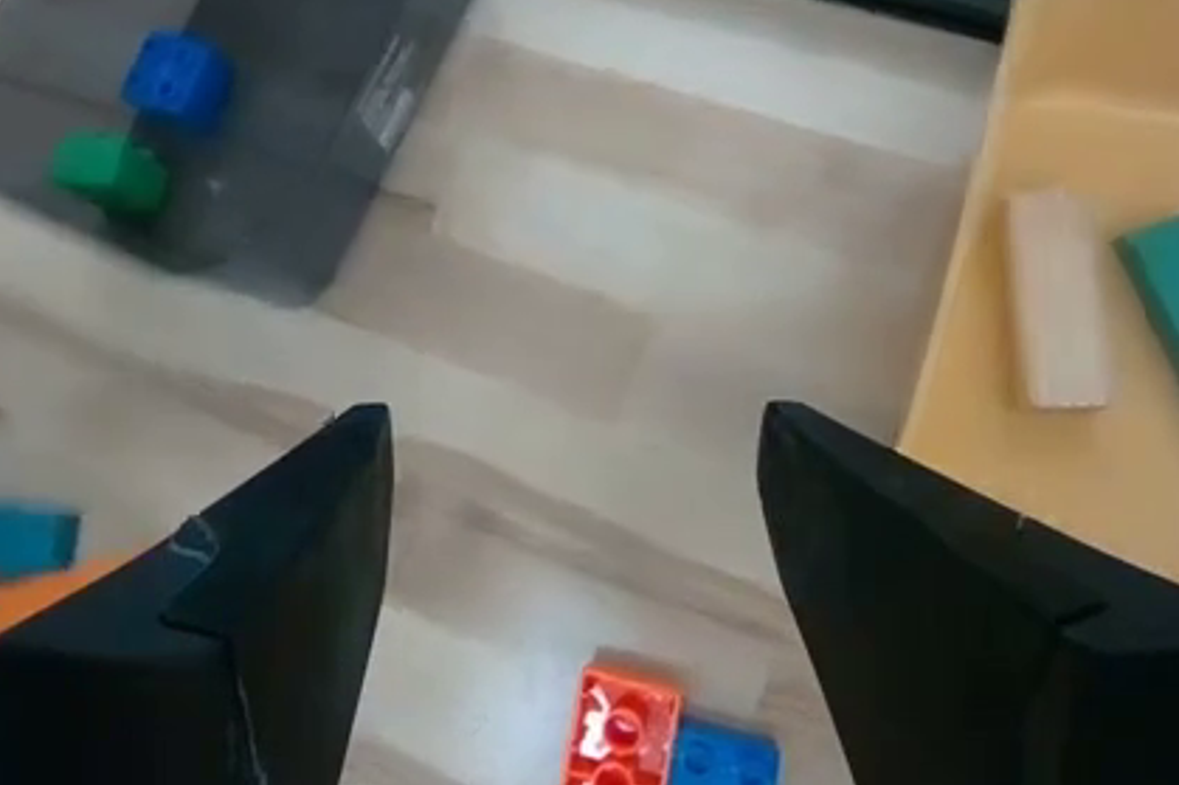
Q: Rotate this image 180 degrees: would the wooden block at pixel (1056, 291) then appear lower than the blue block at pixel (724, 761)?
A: Yes
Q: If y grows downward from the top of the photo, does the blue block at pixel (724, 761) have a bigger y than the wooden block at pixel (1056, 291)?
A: Yes
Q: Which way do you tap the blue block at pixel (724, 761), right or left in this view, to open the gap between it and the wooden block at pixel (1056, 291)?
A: Left
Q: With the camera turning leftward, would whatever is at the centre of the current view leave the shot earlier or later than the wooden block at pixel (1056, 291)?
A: Later
